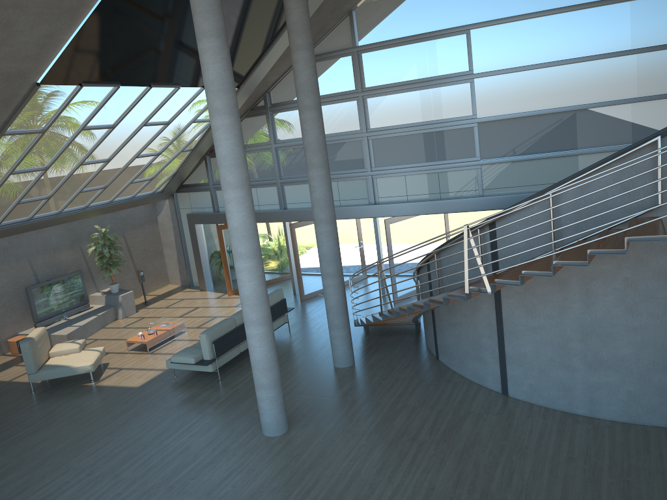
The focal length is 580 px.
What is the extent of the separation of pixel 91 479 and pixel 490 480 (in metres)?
5.05

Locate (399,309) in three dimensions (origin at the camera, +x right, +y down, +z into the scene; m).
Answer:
(0.91, 0.82, 7.99)

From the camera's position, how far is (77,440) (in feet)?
28.5

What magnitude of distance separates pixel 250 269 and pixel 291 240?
655 centimetres

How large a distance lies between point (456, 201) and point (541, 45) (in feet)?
11.4

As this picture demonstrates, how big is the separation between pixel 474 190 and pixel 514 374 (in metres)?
5.30

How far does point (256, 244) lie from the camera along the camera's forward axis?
7.57 meters

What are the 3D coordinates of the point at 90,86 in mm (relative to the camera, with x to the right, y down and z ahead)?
(-3880, -2602, 9211)

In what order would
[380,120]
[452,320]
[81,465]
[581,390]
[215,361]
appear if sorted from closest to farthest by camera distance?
1. [581,390]
2. [81,465]
3. [452,320]
4. [215,361]
5. [380,120]

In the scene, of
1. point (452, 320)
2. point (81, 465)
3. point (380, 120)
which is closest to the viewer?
point (81, 465)

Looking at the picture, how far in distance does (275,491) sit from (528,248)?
4351mm

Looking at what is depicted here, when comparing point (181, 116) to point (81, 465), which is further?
point (181, 116)

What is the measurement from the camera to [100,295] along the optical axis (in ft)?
50.1

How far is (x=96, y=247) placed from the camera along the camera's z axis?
1486 cm

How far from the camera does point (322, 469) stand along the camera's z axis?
708cm

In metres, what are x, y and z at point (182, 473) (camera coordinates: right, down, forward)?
(-1.94, 2.87, 7.40)

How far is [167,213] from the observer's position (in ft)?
57.1

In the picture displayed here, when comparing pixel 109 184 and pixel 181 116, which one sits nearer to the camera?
pixel 181 116

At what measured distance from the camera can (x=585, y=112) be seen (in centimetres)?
1140

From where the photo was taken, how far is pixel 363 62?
41.8 feet

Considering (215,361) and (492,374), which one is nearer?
(492,374)

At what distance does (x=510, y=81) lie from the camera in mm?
11673

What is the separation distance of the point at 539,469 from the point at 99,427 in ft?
21.2
